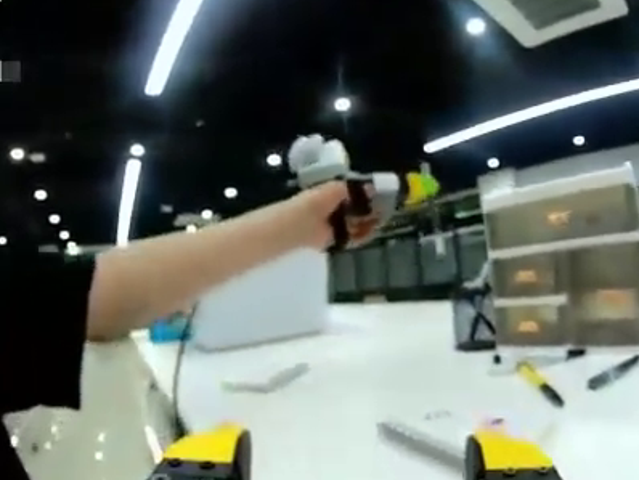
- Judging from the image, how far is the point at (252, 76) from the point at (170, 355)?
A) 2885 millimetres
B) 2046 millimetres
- A)
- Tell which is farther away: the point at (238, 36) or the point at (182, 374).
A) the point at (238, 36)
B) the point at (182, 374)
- A)
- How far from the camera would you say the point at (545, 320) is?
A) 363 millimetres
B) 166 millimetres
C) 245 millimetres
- A)
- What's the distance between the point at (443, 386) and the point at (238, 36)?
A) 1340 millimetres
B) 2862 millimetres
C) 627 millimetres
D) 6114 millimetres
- B)
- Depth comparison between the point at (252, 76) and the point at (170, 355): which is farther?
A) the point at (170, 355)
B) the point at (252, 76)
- B)
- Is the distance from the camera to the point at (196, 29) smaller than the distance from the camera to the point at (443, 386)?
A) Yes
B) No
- B)
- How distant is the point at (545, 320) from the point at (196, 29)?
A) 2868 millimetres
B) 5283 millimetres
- A)
